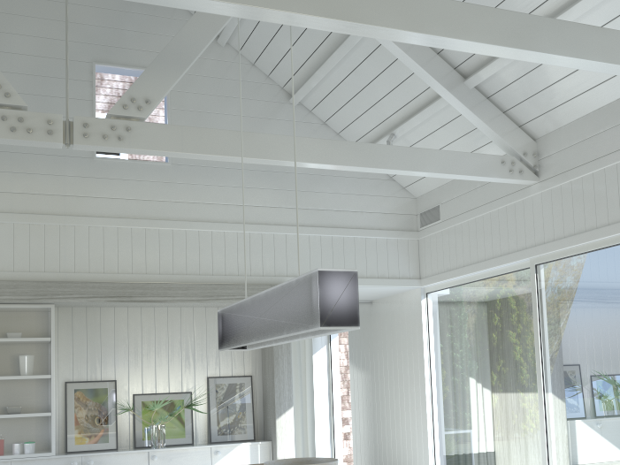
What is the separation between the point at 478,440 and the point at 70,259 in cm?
448

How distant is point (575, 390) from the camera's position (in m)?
6.43

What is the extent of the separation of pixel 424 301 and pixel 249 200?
234cm

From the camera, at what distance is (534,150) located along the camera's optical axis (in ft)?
23.2

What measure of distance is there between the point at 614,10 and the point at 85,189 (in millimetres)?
5060

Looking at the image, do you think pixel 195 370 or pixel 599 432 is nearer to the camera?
pixel 599 432

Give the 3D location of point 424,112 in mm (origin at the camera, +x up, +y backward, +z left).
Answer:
(1145, -7602, -1100)

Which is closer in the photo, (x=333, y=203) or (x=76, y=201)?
(x=76, y=201)

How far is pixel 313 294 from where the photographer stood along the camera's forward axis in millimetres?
3619

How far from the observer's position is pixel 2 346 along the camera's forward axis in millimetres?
7774

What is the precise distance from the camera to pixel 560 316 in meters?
6.68

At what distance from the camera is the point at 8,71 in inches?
309

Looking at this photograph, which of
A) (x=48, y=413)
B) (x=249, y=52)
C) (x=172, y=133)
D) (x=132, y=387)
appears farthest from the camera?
(x=249, y=52)

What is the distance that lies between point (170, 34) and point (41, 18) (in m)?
1.26

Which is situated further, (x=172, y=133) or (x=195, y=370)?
(x=195, y=370)

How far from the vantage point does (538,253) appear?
6.96 m

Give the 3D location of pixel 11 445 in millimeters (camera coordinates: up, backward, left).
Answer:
(-2086, -7616, 2929)

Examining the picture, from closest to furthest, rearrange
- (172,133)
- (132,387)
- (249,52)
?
(172,133)
(132,387)
(249,52)

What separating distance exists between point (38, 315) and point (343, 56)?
397 centimetres

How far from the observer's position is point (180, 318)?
8.30 meters

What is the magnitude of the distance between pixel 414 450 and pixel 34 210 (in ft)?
16.1

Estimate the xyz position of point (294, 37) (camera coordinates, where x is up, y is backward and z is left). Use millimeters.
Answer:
(1909, -7928, 142)

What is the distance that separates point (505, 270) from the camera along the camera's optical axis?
753cm
